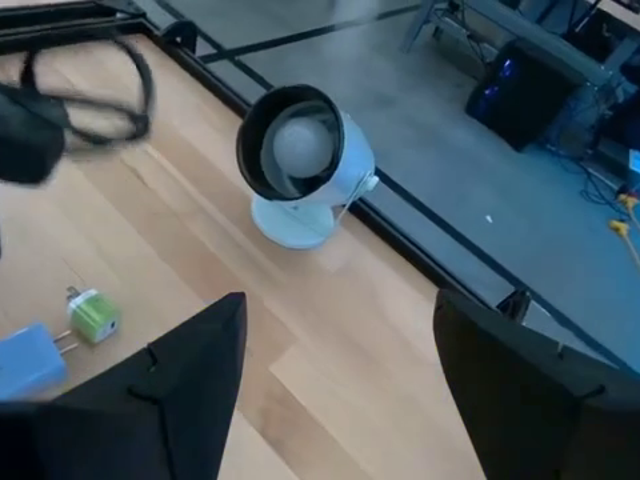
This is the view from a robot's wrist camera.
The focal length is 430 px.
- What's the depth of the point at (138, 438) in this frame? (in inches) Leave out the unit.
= 2.0
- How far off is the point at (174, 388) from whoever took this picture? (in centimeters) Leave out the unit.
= 6.2
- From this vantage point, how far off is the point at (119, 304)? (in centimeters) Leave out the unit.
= 39.6
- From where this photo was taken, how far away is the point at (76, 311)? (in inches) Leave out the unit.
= 13.8
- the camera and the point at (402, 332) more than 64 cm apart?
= No
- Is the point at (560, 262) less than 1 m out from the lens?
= No
